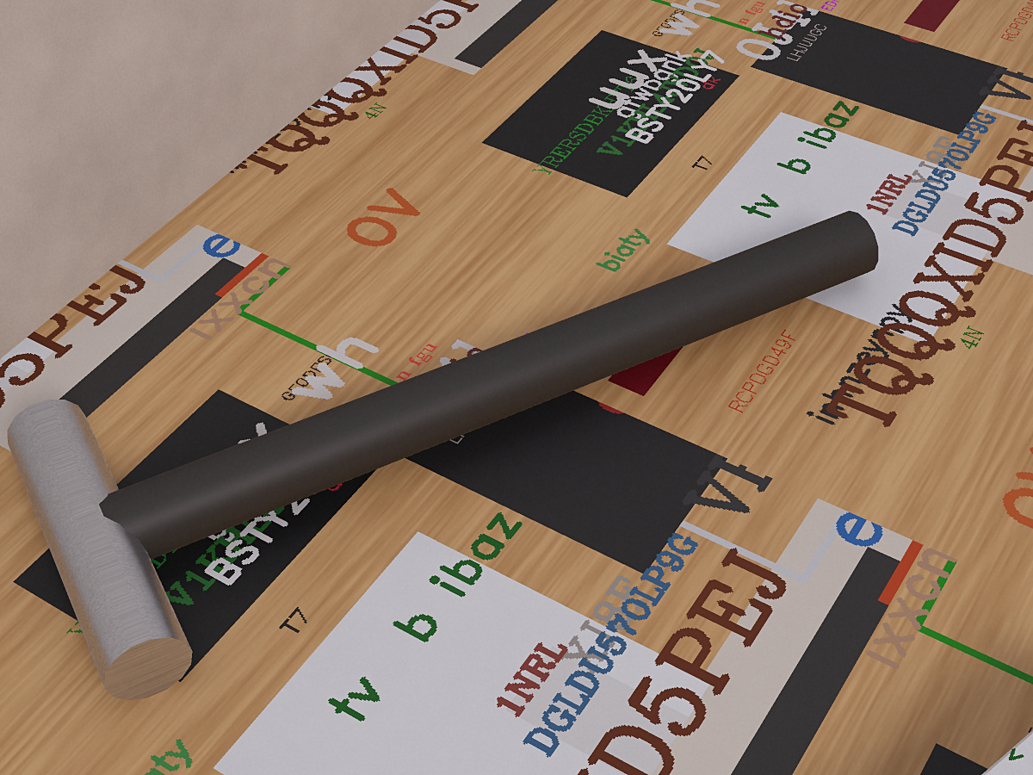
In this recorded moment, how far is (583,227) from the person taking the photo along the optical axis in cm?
60.4

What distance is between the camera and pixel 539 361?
0.519 meters

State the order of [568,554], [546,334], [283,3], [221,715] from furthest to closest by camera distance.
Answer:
[283,3] → [546,334] → [568,554] → [221,715]

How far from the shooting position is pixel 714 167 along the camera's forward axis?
2.066 feet

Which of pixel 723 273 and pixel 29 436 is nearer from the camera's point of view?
pixel 29 436

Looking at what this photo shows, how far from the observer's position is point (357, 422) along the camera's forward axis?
0.499 metres

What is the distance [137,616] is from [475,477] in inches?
4.94

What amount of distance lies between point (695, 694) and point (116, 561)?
18.0 centimetres

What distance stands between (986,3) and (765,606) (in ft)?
1.228

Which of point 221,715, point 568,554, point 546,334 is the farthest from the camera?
point 546,334

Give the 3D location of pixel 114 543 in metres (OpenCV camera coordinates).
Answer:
(-0.124, 0.048, 0.464)

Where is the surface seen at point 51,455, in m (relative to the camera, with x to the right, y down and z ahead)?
(-0.151, 0.022, 0.489)

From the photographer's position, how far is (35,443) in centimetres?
49.4

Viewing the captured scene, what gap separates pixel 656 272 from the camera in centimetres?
58.5

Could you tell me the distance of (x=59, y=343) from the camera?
0.564 metres

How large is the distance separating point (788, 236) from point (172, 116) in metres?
0.242

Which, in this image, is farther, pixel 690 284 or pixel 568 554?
pixel 690 284

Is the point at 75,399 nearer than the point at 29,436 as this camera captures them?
No

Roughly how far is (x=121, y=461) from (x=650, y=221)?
228mm

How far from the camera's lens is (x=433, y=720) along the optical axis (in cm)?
44.8

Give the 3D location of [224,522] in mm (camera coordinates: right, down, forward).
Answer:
(-94, 43, 486)

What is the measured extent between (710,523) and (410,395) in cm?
10.9

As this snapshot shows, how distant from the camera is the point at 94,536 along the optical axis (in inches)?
18.31
